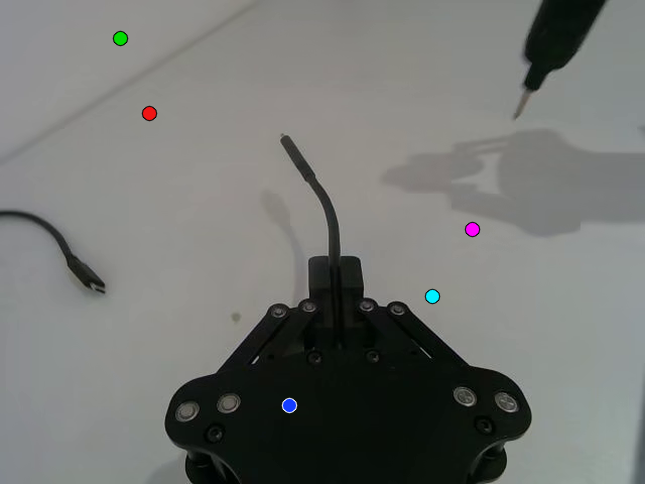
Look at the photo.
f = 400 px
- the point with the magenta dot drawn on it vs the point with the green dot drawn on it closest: The point with the magenta dot drawn on it
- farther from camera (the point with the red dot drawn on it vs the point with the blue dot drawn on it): The point with the red dot drawn on it
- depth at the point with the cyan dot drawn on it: 0.194 meters
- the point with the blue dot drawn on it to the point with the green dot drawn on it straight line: 0.474 meters
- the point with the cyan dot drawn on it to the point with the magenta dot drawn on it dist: 0.051 meters
